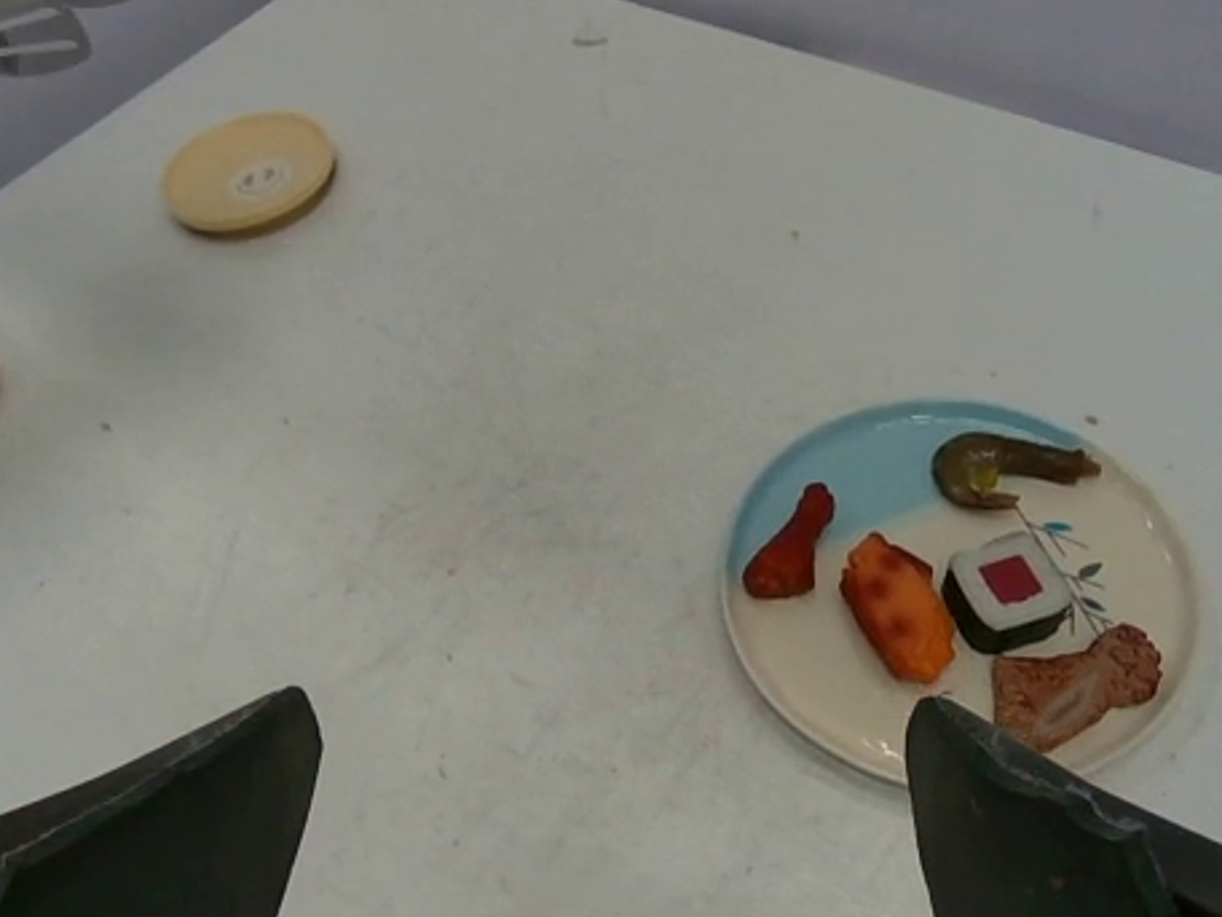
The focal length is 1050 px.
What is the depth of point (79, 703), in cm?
48.9
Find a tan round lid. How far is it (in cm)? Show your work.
Position in the image: (261, 170)
Endpoints: (171, 205), (327, 142)
Size in pixels = √((327 − 171)² + (205 − 142)²) = 168 px
Actual size ≈ 10.9 cm
Depth = focal length × actual size / size in pixels = 1050 × 10.9 / 168 = 68.1 cm
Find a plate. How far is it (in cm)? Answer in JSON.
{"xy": [1108, 532], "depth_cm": 47.8}
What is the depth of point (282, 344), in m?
0.61
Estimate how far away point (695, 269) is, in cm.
61.0
